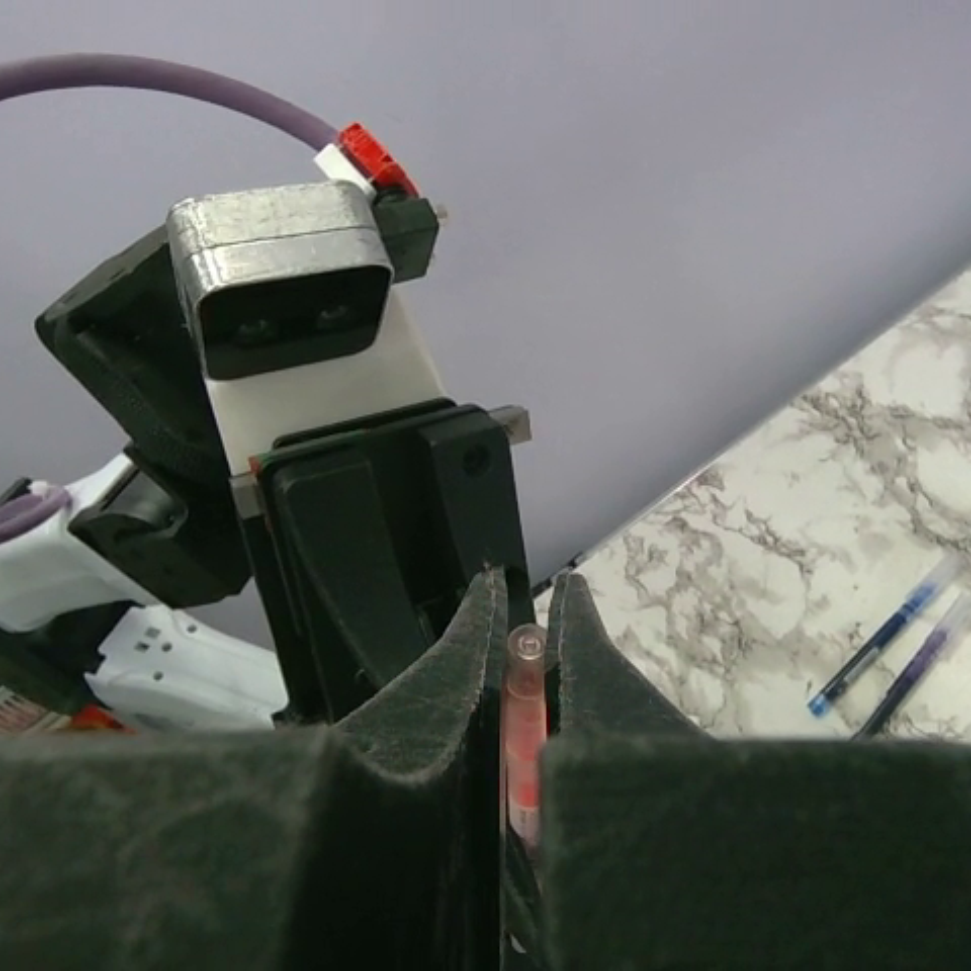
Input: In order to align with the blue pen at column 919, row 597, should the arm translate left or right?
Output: right
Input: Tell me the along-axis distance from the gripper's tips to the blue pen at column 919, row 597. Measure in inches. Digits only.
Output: 7.9
